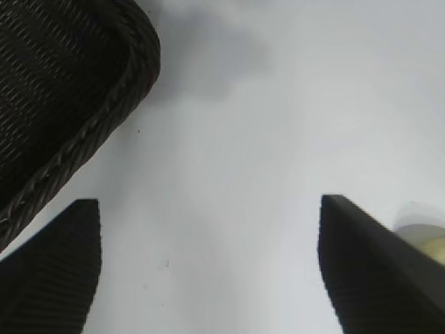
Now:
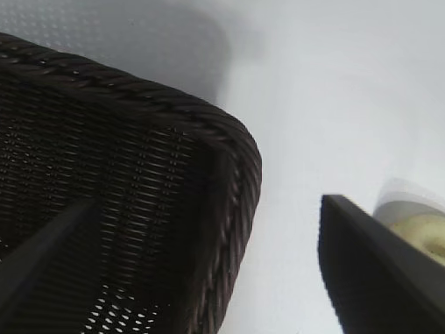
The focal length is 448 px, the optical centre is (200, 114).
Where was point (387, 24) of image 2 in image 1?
[401, 48]
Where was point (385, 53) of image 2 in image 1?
[400, 75]
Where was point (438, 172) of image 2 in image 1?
out of view
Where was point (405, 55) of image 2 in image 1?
[419, 78]
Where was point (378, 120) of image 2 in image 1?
[394, 142]
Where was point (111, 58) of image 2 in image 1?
hidden
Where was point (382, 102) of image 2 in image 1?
[397, 124]
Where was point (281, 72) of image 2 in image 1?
[296, 95]
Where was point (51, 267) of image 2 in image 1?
on the gripper
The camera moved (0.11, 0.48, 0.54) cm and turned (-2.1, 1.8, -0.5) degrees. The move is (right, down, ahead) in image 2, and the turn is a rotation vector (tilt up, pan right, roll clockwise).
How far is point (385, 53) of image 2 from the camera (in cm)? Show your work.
Same point in image 1: (400, 75)
Lens distortion: small
With the camera's turn undone = (400, 75) rotated by (2.1, -1.8, 0.5) degrees = (384, 61)
Shift in y = 61 - 53 = 8 px, too small to triangulate
Estimated depth ≈ 29.3 cm
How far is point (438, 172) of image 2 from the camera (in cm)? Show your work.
Same point in image 1: out of view, so can't triangulate
Estimated depth ≈ 28.3 cm
